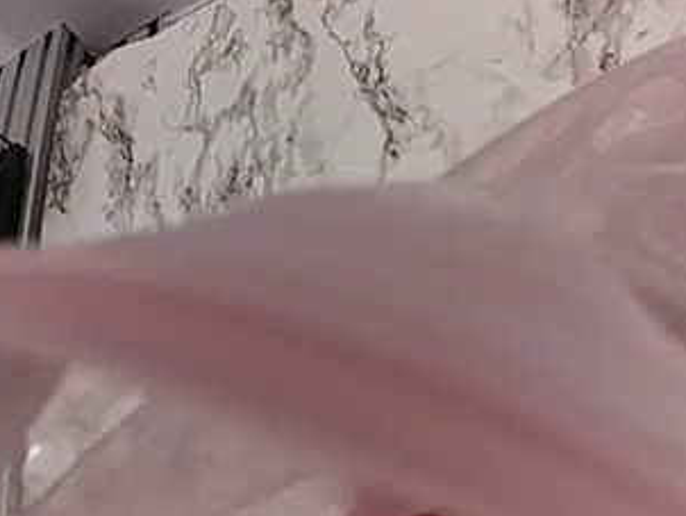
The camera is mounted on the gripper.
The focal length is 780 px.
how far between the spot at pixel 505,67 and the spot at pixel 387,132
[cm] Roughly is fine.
It's about 6 centimeters.
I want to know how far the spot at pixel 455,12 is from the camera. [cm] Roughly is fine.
Looks like 37 centimeters.
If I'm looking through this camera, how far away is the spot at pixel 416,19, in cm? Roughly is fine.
38 centimeters or so.
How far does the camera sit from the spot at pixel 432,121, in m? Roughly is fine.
About 0.34 meters.
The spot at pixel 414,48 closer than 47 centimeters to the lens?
yes
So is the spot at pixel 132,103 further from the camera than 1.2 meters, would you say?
no
